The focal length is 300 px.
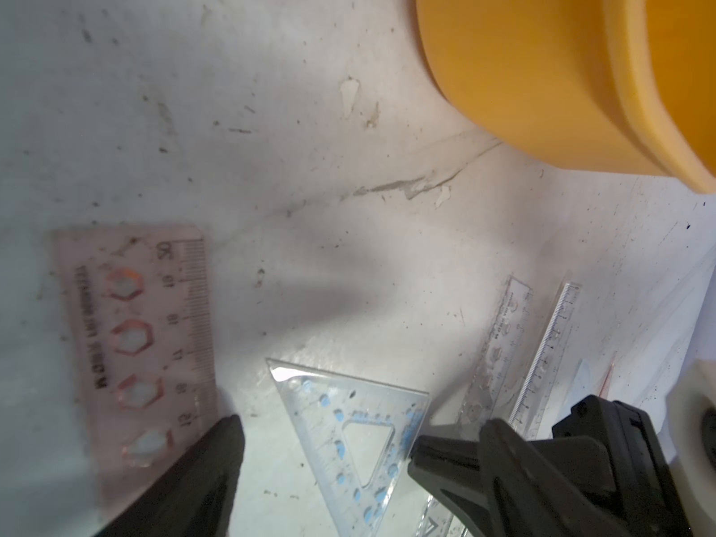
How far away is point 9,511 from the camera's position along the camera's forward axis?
0.075 meters

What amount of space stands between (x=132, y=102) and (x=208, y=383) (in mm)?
72

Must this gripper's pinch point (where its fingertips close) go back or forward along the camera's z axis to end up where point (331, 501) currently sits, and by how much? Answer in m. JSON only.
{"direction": "forward", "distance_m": 0.035}

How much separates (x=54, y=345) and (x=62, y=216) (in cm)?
2.9

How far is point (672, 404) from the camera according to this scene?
97mm

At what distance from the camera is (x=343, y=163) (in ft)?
0.331

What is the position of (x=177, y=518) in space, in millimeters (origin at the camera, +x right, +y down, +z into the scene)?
(-40, 52, 68)

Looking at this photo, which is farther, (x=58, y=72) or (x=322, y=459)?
(x=322, y=459)

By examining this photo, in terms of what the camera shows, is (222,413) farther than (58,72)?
Yes

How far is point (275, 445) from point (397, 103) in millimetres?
123

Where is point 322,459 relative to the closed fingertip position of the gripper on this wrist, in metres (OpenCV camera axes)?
(-0.017, 0.023, 0.028)

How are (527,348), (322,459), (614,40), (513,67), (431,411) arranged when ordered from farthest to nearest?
(527,348) → (431,411) → (322,459) → (513,67) → (614,40)

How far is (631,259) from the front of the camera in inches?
10.62

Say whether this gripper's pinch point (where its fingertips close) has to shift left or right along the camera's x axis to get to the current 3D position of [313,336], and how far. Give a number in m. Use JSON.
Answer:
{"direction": "left", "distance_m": 0.019}

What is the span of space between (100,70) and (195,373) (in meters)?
0.074

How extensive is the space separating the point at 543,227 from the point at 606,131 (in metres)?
0.101

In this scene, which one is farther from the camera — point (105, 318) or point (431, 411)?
point (431, 411)

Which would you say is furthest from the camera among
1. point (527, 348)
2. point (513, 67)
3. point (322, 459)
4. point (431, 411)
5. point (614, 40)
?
point (527, 348)

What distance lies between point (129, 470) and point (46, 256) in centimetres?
5.9

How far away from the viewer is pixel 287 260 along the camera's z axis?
0.322 ft

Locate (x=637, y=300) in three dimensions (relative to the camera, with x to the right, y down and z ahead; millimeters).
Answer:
(291, 31, 305)

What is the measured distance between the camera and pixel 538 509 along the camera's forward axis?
0.235 feet

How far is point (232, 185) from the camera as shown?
85 millimetres

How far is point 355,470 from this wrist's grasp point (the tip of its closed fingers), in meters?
0.052

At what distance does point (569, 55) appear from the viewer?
0.225 feet

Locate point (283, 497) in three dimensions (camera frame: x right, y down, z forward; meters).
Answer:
(-0.029, 0.082, 0.117)

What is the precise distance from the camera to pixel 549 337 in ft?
0.692
